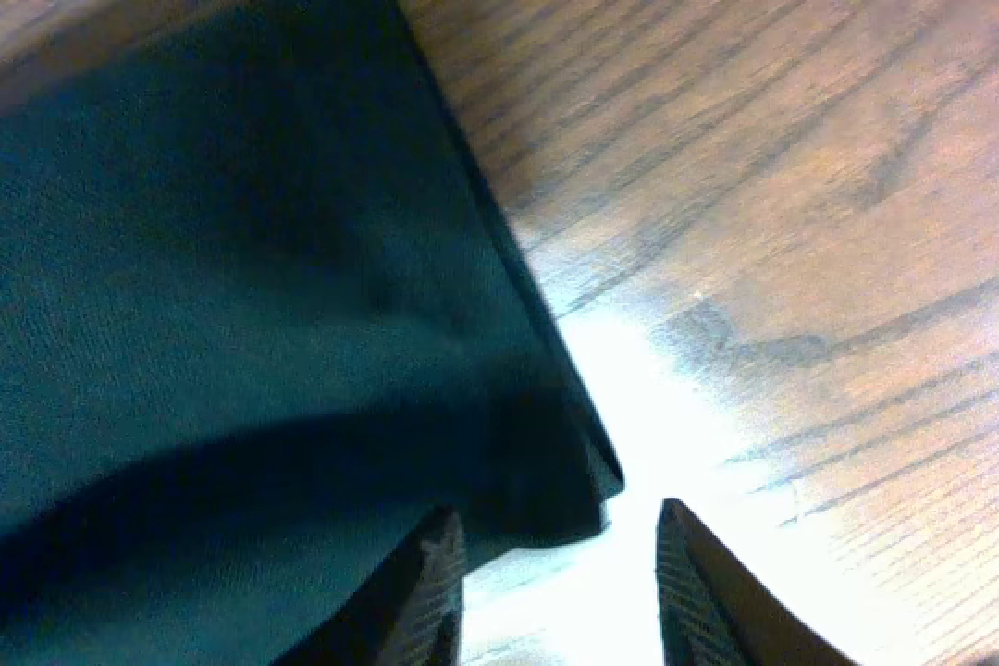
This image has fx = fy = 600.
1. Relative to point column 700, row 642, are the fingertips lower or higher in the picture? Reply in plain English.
In the picture, the fingertips appear higher than point column 700, row 642.
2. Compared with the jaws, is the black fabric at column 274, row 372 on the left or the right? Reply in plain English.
Left, judging by the image.
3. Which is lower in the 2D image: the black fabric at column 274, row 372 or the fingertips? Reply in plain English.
The fingertips are lower in the 2D image.
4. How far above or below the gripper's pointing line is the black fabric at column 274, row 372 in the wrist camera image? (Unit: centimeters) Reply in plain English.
Looks like 0.8 centimeters up.
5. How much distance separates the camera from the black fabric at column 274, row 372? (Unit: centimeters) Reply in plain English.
Maybe 13.1 centimeters.
